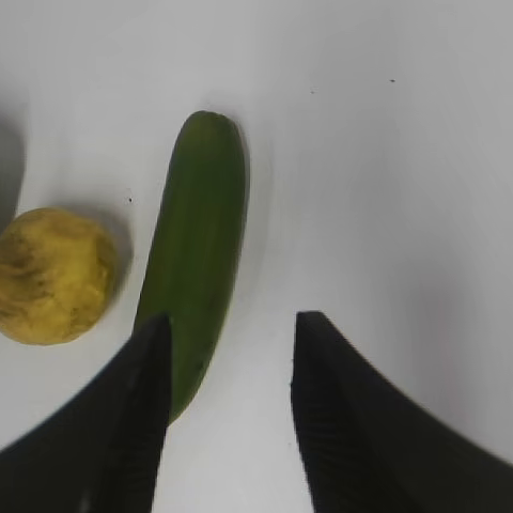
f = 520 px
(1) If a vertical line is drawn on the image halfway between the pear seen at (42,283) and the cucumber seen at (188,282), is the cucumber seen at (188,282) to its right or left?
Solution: right
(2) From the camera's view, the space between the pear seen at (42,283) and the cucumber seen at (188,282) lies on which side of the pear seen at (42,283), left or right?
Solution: right
